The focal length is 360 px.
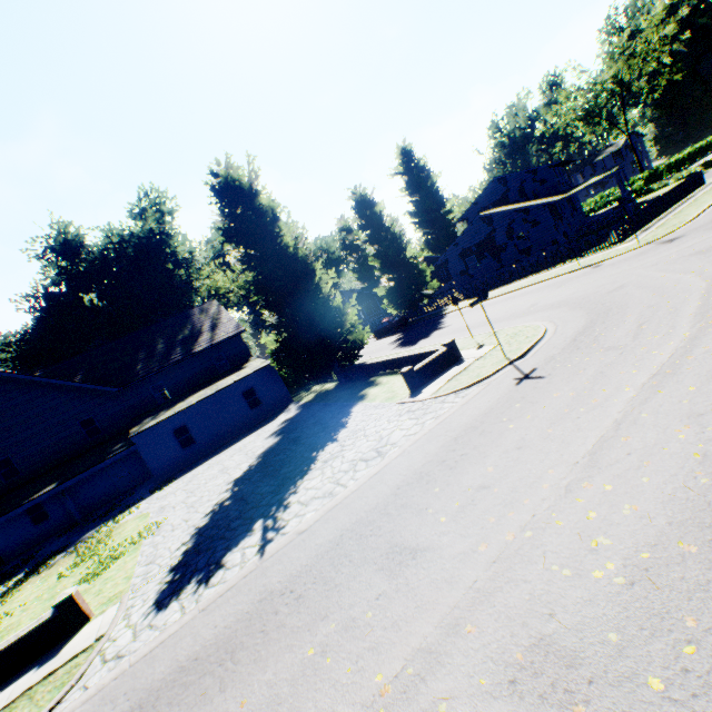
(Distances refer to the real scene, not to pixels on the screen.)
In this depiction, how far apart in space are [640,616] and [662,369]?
5.57 m

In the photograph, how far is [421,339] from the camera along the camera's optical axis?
25312mm

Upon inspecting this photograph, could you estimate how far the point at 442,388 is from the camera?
12.6 metres

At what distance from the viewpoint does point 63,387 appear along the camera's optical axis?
25.2 metres

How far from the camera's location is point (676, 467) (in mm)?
4883

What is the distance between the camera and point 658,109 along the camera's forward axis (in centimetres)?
7756

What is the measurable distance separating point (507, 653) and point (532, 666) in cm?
27

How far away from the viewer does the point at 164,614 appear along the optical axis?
25.2 ft

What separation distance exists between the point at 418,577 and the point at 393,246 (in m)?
37.6

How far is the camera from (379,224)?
127ft

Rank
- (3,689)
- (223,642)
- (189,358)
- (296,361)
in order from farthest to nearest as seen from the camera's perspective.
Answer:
(189,358), (296,361), (3,689), (223,642)

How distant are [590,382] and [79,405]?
30725 millimetres

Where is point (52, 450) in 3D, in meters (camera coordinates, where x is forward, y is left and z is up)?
(24.59, 20.94, -6.49)

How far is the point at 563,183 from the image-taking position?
135 ft

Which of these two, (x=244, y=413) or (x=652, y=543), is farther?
(x=244, y=413)

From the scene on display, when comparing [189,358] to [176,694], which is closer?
[176,694]

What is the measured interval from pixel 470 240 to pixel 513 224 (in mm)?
4262

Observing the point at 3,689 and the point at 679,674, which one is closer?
the point at 679,674

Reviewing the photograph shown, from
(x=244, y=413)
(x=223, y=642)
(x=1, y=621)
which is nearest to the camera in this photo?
(x=223, y=642)

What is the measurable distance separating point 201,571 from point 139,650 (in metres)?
1.83

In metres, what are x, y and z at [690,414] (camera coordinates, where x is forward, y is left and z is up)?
(5.70, -5.35, -0.93)

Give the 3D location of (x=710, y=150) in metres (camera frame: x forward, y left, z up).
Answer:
(62.16, -61.86, 35.84)

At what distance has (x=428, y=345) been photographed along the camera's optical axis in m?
21.3
